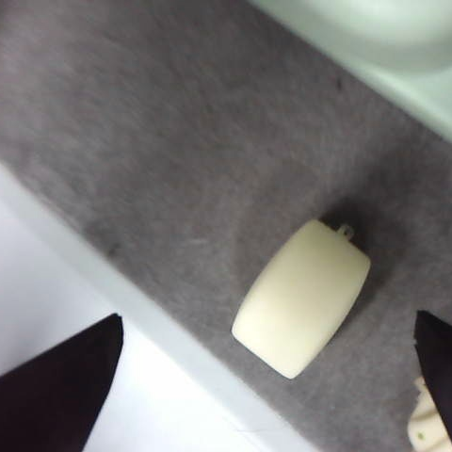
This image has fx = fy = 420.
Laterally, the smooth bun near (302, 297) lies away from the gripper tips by 1.2 centimetres to the right.
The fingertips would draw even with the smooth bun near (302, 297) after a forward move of 3.6 centimetres.
